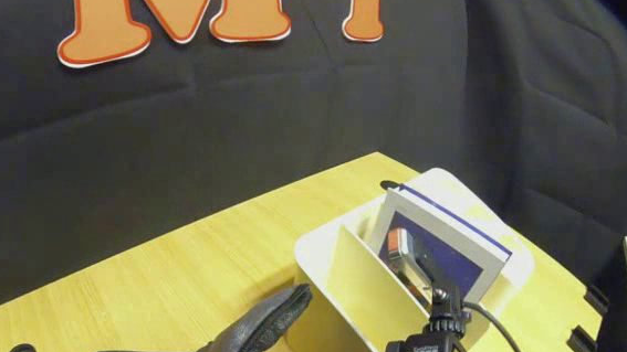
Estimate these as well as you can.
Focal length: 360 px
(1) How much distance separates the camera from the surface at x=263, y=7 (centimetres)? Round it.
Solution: About 53 centimetres.
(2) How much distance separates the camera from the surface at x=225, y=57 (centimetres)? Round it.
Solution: About 53 centimetres.
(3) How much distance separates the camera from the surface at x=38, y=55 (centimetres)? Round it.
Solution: About 31 centimetres.
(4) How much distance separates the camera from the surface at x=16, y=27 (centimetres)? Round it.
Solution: About 27 centimetres.
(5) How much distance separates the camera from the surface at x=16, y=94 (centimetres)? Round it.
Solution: About 31 centimetres.
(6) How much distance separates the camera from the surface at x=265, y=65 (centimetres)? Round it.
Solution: About 61 centimetres.
